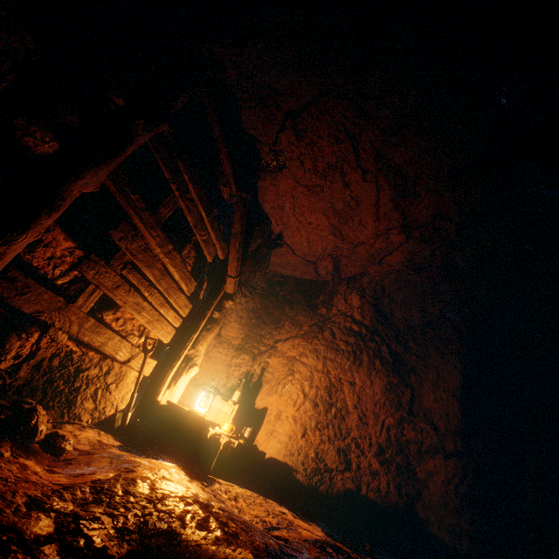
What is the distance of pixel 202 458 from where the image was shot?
3.96 meters

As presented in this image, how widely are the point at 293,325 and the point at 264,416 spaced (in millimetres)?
2124

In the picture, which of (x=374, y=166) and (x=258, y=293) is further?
(x=258, y=293)

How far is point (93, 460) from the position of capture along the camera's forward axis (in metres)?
2.34

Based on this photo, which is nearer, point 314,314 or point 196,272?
point 196,272

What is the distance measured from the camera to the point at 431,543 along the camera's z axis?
4684 millimetres

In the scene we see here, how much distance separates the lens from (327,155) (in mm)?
4203

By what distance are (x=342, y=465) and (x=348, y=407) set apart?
988mm

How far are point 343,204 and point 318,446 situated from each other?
174 inches

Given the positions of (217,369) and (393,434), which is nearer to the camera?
(393,434)

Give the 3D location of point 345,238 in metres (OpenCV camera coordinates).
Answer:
(1.31, -0.81, 5.57)

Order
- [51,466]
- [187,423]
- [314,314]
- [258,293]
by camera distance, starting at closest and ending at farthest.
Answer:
[51,466], [187,423], [314,314], [258,293]

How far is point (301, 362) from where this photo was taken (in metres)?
6.06

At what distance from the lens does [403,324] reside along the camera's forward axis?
627cm

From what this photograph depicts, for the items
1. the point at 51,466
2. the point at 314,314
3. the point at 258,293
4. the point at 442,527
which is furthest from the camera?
the point at 258,293

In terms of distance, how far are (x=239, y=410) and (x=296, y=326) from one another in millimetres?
2370

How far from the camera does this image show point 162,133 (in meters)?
3.23

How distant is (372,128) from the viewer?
369cm

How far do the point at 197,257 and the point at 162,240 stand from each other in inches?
55.7

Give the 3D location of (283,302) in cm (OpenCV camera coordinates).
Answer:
(10, 60, 727)

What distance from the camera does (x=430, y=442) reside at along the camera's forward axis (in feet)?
17.1

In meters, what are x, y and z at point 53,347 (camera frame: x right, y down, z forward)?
(-2.57, 0.77, 3.18)

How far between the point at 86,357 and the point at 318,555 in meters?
3.19
